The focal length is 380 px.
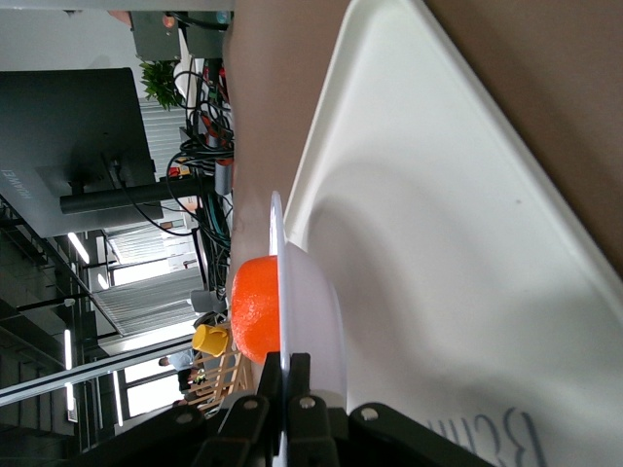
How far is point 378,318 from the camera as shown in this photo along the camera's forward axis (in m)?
0.231

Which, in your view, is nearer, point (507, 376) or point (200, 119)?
point (507, 376)

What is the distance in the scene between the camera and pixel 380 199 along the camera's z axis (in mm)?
201

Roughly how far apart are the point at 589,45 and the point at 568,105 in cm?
1.5

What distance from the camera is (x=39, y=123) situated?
0.685m

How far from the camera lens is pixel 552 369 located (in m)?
0.121

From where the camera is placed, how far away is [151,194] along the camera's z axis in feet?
2.784

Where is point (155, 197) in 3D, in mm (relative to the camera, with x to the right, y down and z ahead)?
(-362, -85, 857)

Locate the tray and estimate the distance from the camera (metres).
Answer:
[438,244], 0.163 metres

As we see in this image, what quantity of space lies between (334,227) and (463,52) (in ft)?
0.485

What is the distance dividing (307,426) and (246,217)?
1.672 feet

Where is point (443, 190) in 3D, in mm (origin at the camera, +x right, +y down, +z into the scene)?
(53, -18, 153)

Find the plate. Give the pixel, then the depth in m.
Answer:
(311, 303), 0.182 m

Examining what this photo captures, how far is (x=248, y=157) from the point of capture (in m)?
0.493

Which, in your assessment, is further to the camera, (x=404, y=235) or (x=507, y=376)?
(x=404, y=235)

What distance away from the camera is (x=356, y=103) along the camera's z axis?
20.4 centimetres

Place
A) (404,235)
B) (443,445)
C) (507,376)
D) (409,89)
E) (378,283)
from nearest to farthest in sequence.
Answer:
(443,445) → (507,376) → (409,89) → (404,235) → (378,283)

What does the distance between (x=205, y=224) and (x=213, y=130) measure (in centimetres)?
29.9

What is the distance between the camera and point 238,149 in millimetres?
554
